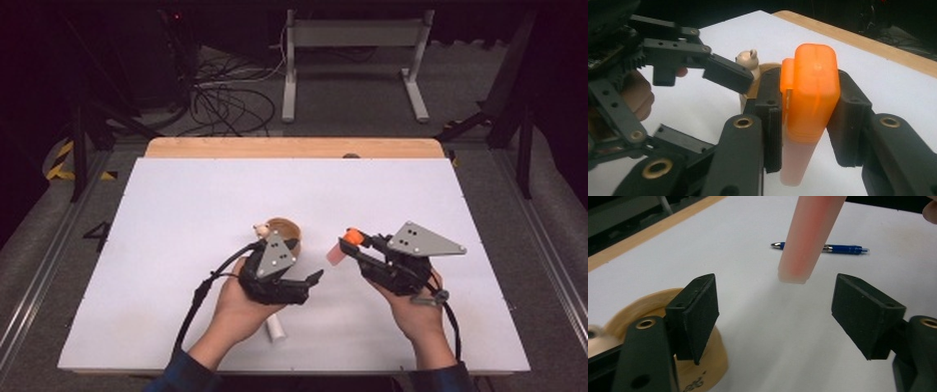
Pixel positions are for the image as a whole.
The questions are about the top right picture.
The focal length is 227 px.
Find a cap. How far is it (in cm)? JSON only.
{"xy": [810, 87], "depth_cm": 7.9}
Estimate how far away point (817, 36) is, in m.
0.53
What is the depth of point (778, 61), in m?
0.44
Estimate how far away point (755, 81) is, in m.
0.26
